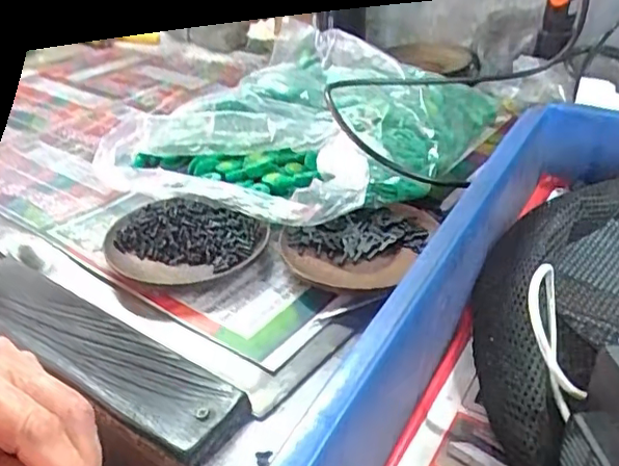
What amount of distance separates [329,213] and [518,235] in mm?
134

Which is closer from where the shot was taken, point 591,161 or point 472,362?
point 472,362

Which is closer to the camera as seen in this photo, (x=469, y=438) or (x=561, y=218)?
(x=469, y=438)

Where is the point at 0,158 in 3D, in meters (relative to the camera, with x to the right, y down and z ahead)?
(-0.325, -0.078, 0.633)

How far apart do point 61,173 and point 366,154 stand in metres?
0.313

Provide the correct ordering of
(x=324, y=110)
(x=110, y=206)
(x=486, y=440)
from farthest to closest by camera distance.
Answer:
(x=324, y=110), (x=110, y=206), (x=486, y=440)

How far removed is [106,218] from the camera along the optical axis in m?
0.521

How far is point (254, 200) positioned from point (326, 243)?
68mm

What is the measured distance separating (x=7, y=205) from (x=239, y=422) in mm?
345

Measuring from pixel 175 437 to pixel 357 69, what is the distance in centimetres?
55.5

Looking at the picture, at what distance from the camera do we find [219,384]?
33.6 cm

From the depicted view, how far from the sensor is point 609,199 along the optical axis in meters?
0.419

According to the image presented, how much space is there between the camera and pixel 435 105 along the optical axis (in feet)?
2.008

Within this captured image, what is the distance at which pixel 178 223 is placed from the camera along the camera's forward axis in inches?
18.36

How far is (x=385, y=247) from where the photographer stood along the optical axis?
0.449 meters

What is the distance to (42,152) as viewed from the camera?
647 millimetres

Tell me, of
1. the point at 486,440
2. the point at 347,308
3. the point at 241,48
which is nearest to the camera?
the point at 486,440

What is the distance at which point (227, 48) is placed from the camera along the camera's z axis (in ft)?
3.401

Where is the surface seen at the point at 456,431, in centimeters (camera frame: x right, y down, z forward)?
(7.6, 10.2, 31.0)

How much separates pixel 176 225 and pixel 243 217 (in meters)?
0.052

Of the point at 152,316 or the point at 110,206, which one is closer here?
the point at 152,316

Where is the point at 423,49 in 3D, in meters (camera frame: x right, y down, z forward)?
(0.193, -0.312, 1.025)

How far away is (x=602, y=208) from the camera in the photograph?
0.418 meters
